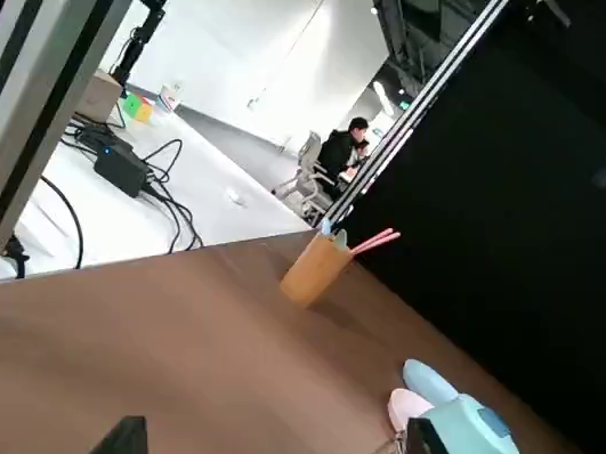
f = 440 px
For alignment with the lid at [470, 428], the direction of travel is right.
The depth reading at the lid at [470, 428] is 28 cm.
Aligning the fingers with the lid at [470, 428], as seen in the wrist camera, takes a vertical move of 6 cm down.
